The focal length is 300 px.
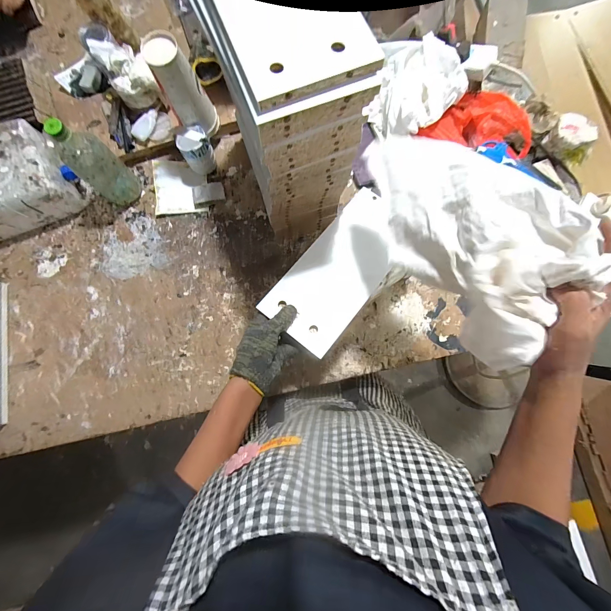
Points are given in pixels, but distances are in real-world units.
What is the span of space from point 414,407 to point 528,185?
112.6cm

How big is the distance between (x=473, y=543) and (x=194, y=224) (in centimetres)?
66.0

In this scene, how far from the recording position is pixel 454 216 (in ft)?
1.122

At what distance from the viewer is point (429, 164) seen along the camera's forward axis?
36.3 centimetres

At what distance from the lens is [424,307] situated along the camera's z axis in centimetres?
59.1

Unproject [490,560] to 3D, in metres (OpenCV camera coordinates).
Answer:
(0.109, 0.151, 0.176)

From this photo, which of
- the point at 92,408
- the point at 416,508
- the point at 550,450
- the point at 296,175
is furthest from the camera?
the point at 92,408

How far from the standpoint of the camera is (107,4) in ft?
1.896

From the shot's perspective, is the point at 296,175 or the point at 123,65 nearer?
the point at 296,175

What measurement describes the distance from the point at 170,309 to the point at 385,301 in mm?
433

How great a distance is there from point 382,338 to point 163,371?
0.428 meters

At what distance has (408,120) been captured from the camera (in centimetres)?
56.3

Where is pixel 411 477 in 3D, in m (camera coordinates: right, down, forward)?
(0.085, 0.137, 0.237)

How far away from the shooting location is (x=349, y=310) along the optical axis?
1.573 ft

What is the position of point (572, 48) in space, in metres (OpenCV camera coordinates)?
(0.886, -0.851, 0.987)

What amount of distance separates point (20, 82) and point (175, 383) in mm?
687

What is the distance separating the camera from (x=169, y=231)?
64.1cm

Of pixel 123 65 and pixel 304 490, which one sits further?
pixel 123 65

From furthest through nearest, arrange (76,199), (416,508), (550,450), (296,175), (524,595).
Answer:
(76,199) → (296,175) → (550,450) → (416,508) → (524,595)

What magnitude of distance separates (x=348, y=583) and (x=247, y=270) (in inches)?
20.97

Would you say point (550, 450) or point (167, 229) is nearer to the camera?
point (550, 450)

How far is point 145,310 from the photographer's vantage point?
1.972 ft

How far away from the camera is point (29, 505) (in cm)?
106.5
